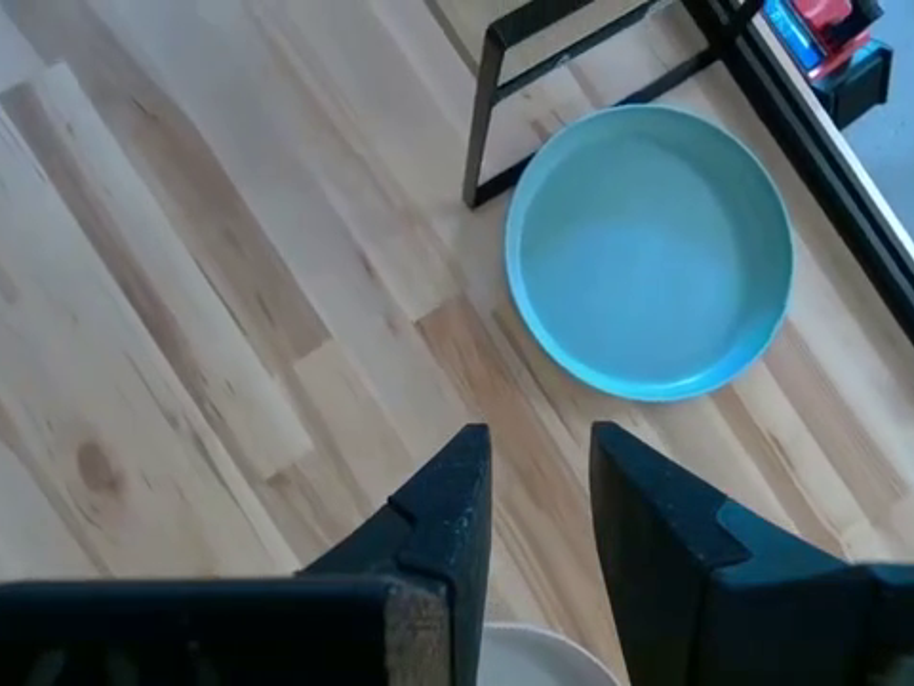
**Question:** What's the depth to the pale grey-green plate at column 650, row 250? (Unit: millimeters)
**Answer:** 401 millimeters

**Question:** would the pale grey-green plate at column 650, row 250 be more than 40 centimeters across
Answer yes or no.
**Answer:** no

